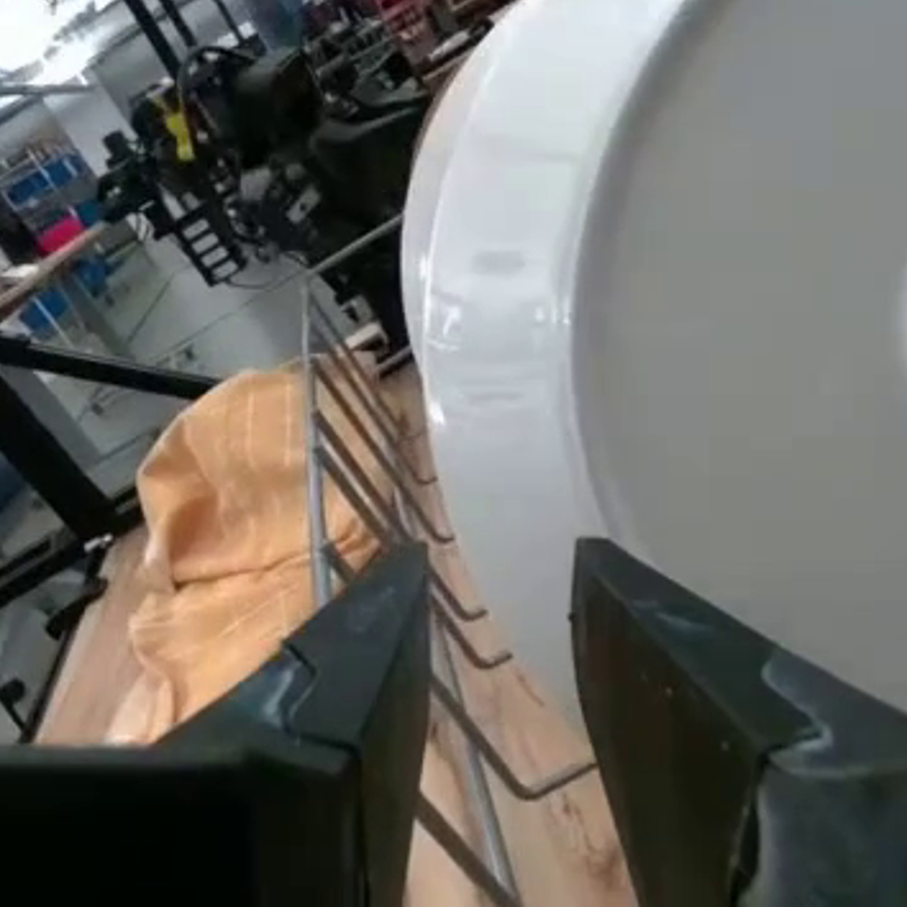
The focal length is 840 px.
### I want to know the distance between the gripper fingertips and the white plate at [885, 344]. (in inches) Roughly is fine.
3

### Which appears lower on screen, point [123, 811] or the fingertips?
point [123, 811]

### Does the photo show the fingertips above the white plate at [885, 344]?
no

